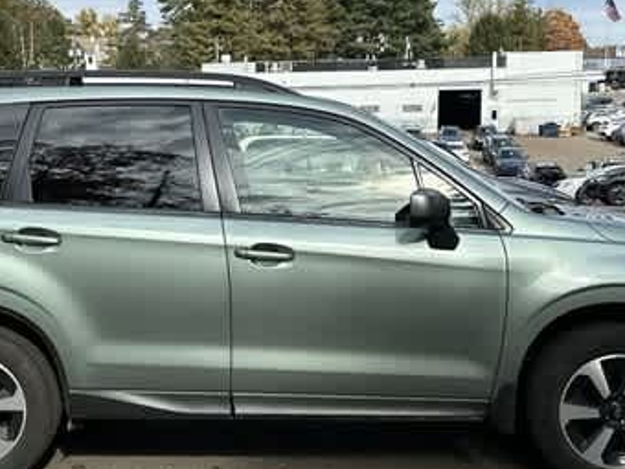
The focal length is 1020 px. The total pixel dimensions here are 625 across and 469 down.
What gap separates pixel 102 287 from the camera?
448cm

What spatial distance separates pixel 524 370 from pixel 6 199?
8.09 ft

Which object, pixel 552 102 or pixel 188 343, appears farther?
pixel 552 102

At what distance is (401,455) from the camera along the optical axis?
5145 millimetres

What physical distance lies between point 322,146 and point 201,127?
56 centimetres

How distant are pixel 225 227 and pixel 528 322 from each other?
1.39m

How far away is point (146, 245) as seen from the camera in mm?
4481

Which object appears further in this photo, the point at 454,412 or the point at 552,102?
the point at 552,102

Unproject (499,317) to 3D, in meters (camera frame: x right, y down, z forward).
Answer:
(0.82, 0.36, 4.53)

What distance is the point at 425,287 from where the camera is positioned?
14.8 feet

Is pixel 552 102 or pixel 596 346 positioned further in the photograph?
pixel 552 102

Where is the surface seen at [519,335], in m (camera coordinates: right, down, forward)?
(0.91, 0.44, 4.54)

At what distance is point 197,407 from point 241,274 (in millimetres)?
642

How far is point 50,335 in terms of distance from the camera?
176 inches

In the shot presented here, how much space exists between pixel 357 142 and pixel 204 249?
0.85m

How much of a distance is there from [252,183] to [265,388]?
0.92 metres

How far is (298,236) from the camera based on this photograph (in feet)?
14.7

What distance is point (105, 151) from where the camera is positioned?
4676mm

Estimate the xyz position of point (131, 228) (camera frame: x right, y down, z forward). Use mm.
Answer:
(-801, -24, 4499)

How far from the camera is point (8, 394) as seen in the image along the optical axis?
4.54 m

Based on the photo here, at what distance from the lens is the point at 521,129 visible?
80.5 metres
